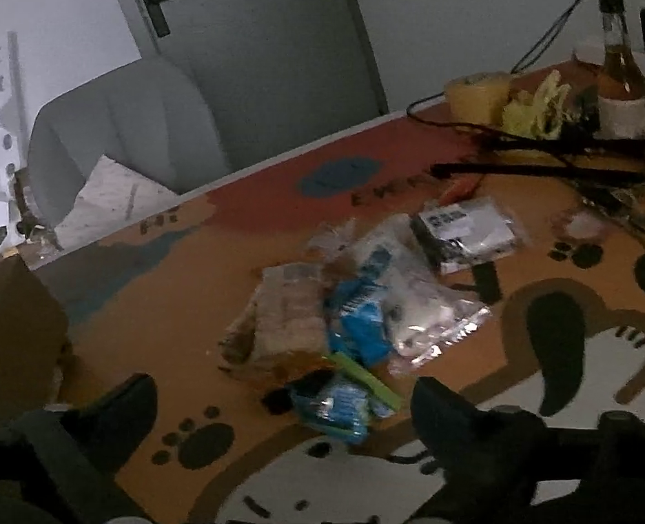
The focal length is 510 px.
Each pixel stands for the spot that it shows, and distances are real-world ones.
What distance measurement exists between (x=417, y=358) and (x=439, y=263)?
3.24 inches

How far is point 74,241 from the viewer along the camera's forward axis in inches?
41.08

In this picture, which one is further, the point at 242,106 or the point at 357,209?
the point at 242,106

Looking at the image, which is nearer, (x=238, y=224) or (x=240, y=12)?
(x=238, y=224)

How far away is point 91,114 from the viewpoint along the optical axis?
3.597 feet

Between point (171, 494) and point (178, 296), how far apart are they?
209 mm

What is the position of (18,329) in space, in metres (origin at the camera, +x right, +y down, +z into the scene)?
(-0.214, 0.049, 0.318)

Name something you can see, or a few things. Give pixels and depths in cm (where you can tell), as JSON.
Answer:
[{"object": "black wire rack", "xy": [597, 154]}, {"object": "glass bottle", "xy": [621, 78]}, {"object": "orange cartoon mat", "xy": [156, 287], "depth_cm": 45.6}, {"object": "grey chair", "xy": [122, 134], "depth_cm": 112.0}, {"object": "small blue-green packet", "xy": [335, 400], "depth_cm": 24.9}]

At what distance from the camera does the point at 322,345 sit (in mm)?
269

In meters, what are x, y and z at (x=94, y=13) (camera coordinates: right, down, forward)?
(-0.844, -0.942, 1.647)

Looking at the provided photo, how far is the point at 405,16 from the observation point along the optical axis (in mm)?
1533

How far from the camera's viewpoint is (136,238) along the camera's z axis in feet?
1.864

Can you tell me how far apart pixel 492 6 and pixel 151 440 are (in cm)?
114.4

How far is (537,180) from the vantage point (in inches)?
16.42

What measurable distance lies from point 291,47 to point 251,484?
1.919m

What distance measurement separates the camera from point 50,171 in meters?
1.056

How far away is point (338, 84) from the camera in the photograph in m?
2.027

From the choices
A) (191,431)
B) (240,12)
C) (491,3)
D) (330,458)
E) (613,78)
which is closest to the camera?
(330,458)
